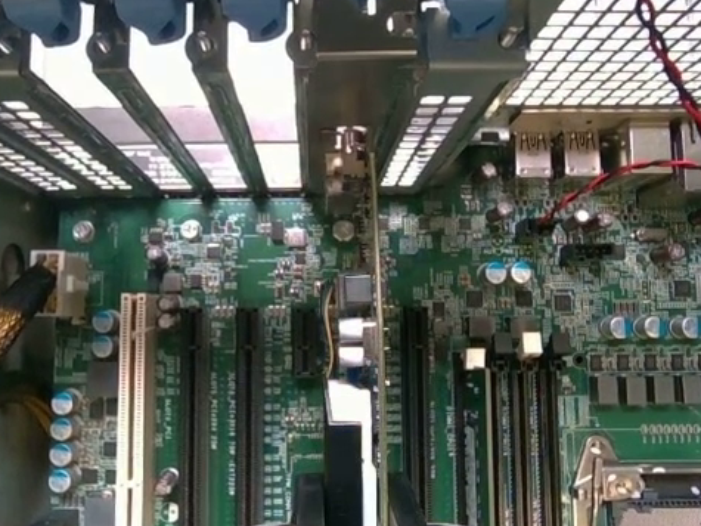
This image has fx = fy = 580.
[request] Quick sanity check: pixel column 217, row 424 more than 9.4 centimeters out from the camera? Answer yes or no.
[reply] yes
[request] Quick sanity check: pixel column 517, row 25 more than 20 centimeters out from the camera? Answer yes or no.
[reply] no
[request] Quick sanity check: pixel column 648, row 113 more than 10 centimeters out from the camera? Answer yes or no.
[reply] yes
